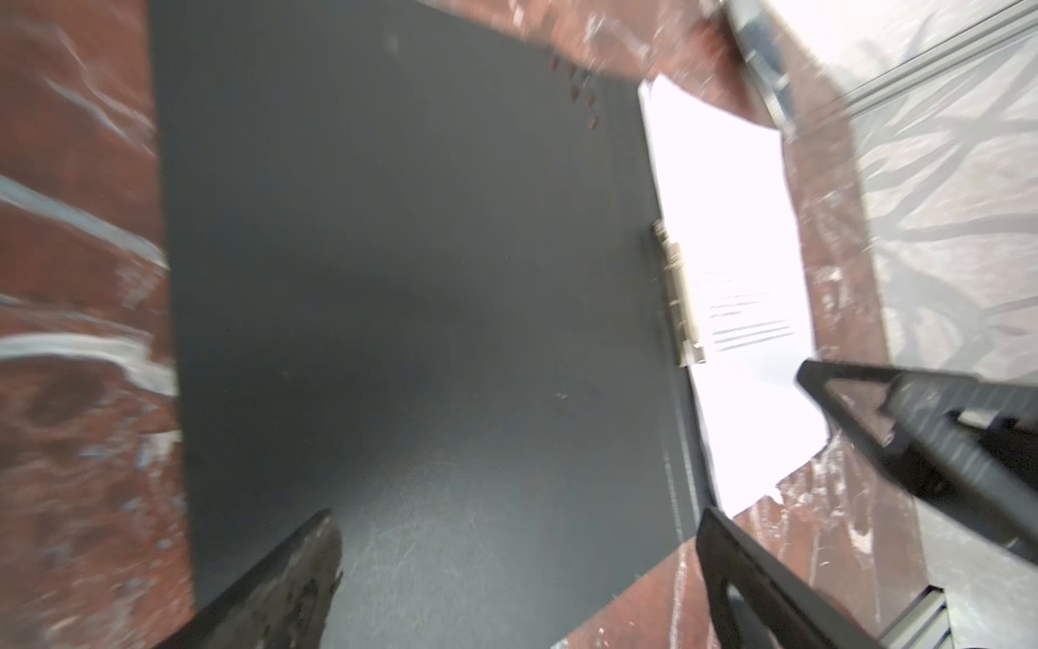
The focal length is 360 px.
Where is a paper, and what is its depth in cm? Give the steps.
Location: (719, 170)
Opposite edges: (708, 104), (777, 482)
Size in pixels = sqrt((777 - 708)^2 + (482 - 104)^2) = 384 px
True size ≈ 32.5 cm
Distance = focal length * true size / size in pixels = 360 * 32.5 / 384 = 30.5 cm
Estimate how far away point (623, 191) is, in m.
0.254
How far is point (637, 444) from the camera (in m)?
0.226
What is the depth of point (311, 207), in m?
0.146
